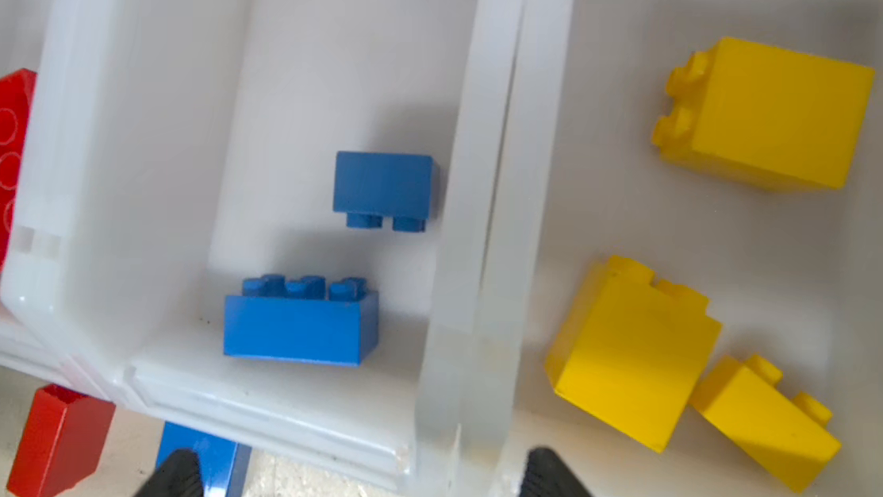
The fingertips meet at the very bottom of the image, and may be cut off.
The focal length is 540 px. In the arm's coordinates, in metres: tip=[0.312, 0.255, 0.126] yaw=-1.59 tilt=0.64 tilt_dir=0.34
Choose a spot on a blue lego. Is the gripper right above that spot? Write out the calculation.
Blue lego: at (383, 186)
Going straight down, the gripper lands at: (432, 363)
Offset right in the image ≈ -0.010 m
Offset up in the image ≈ 0.059 m
Image right, in the arm's axes = (cos(yaw), sin(yaw)) = (cos(-1.59), sin(-1.59)) = (-0.019, -1.000)
Image up, in the arm's axes = (-sin(yaw), cos(yaw)) = (1.000, -0.019)
Move = offset right · image right + offset up · image up = -0.010 · (-0.019, -1.000) + 0.059 · (1.000, -0.019) = (0.059, 0.009) m
Target = tip + move = (0.312, 0.255) + (0.059, 0.009) = (0.371, 0.264) m
Length of the move = √(0.059² + 0.009²) = 0.060 m
Lined up (within 0.02 m)? 0.060 ≥ 0.02, so no
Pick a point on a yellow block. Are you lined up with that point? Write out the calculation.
Yellow block: at (764, 123)
Going straight down, the gripper lands at: (432, 363)
Offset right in the image ≈ 0.099 m
Offset up in the image ≈ 0.071 m
Image right, in the arm's axes = (cos(yaw), sin(yaw)) = (cos(-1.59), sin(-1.59)) = (-0.019, -1.000)
Image up, in the arm's axes = (-sin(yaw), cos(yaw)) = (1.000, -0.019)
Move = offset right · image right + offset up · image up = 0.099 · (-0.019, -1.000) + 0.071 · (1.000, -0.019) = (0.069, -0.100) m
Target = tip + move = (0.312, 0.255) + (0.069, -0.100) = (0.381, 0.155) m
Length of the move = √(0.069² + (-0.100)²) = 0.121 m
Lined up (within 0.02 m)? 0.121 ≥ 0.02, so no
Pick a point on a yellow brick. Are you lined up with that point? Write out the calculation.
Yellow brick: at (775, 428)
Going straight down, the gripper lands at: (432, 363)
Offset right in the image ≈ 0.103 m
Offset up in the image ≈ -0.010 m
Image right, in the arm's axes = (cos(yaw), sin(yaw)) = (cos(-1.59), sin(-1.59)) = (-0.019, -1.000)
Image up, in the arm's axes = (-sin(yaw), cos(yaw)) = (1.000, -0.019)
Move = offset right · image right + offset up · image up = 0.103 · (-0.019, -1.000) + (-0.010) · (1.000, -0.019) = (-0.012, -0.103) m
Target = tip + move = (0.312, 0.255) + (-0.012, -0.103) = (0.300, 0.152) m
Length of the move = √((-0.012)² + (-0.103)²) = 0.104 m
Lined up (within 0.02 m)? 0.104 ≥ 0.02, so no
